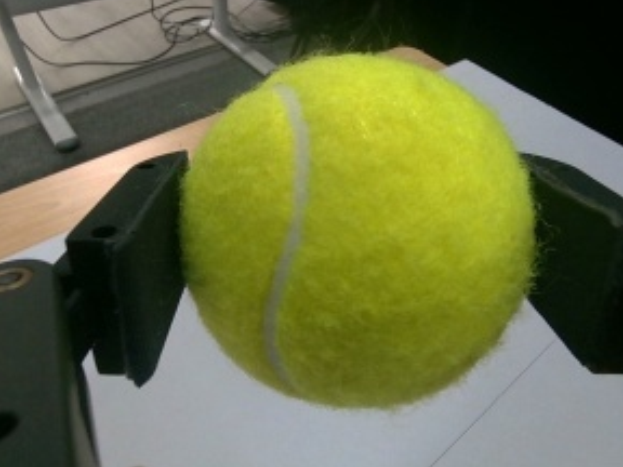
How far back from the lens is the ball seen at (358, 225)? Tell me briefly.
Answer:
The camera is 75 millimetres from the ball seen at (358, 225).
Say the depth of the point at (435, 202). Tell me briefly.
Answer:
Somewhere near 76 millimetres.
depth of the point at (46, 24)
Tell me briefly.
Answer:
1990 millimetres from the camera.
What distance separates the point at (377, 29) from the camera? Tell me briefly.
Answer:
About 1517 millimetres from the camera.
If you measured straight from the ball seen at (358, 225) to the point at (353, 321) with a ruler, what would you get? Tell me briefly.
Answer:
Best guess: 16 millimetres.
